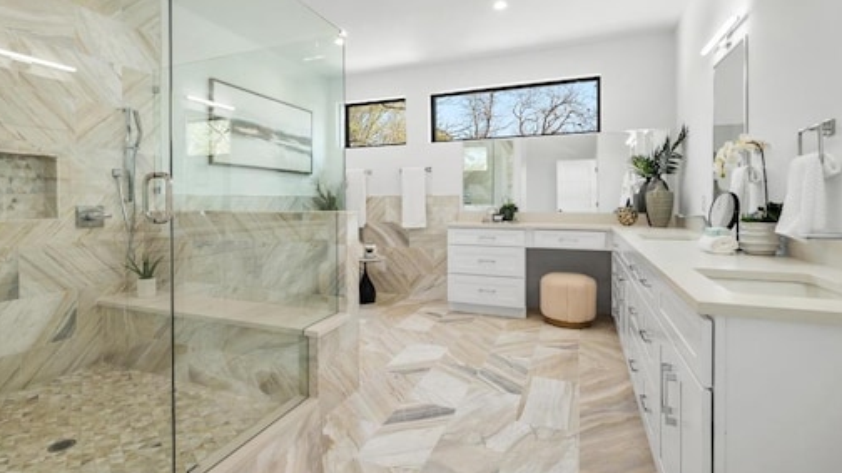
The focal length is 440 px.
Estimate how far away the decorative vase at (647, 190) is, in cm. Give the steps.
Edge pixels: (633, 196), (671, 196)
Actual span ≈ 33.0 cm
Span in pixels = 671 - 633 = 38 px
Depth = focal length * actual span / span in pixels = 440 * 33.0 / 38 = 382.1 cm
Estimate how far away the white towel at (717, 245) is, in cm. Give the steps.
Edge pixels: (697, 244), (737, 245)
Actual span ≈ 18.2 cm
Span in pixels = sqrt((737 - 697)^2 + (245 - 244)^2) = 40 px
Depth = focal length * actual span / span in pixels = 440 * 18.2 / 40 = 200.2 cm
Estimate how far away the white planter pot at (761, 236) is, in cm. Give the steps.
Edge pixels: (737, 239), (779, 239)
Actual span ≈ 18.4 cm
Span in pixels = 779 - 737 = 42 px
Depth = focal length * actual span / span in pixels = 440 * 18.4 / 42 = 192.8 cm
